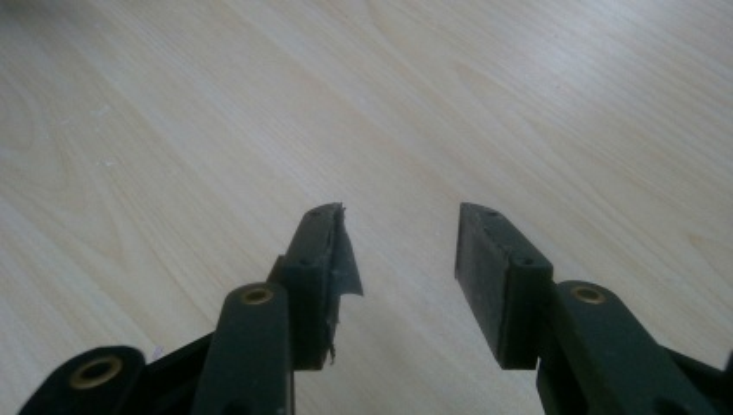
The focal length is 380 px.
For pixel [455, 109] and pixel [367, 319], whose distance to the camera is larger? pixel [455, 109]
How far from the camera would you say pixel [82, 147] is in millimetres? Just the number. 178
What's the distance to pixel [246, 260] from the camera position in millimetres? Just the number. 163
I want to know how far pixel [455, 313] is from the camera. Answer in millimetres. Just the number. 159
From the camera, how far is pixel [374, 384] in millimetres? Just the number. 147
Give me the range from the camera to pixel [127, 220]. Answer in millimetres. Just the number. 166
Quick check: how far is pixel [246, 260] from pixel [455, 313] in millimetres? Just the number. 92
Please estimate how far pixel [127, 220] lies from pixel [367, 319]. Answer in millimetres. Just the number. 115
